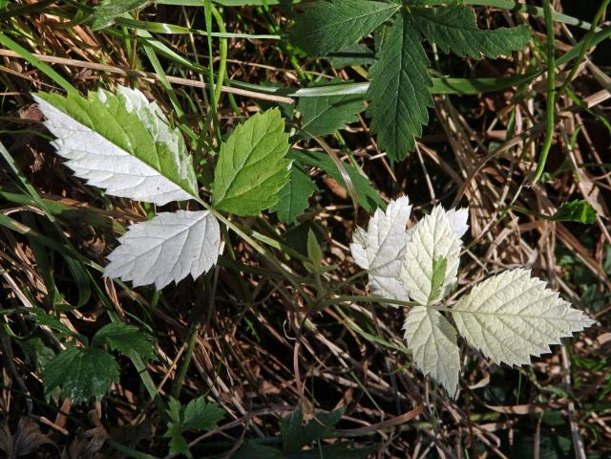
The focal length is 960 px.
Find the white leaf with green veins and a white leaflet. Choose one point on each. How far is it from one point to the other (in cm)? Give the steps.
White leaf with green veins: at (121, 145), depth ≈ 32.0 cm
White leaflet: at (108, 161), depth ≈ 31.9 cm
Offset in the image plane ≈ 0.7 cm
Depth offset = 32.0 - 31.9 = 0.1 cm
Straight-line distance = sqrt(offset in the image plane^2 + depth offset^2) = sqrt(0.7^2 + 0.1^2) = 0.7 cm
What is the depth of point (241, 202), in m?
0.33
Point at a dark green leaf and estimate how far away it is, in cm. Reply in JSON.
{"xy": [399, 90], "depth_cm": 35.4}
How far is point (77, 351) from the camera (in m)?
0.34
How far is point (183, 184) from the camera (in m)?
0.33
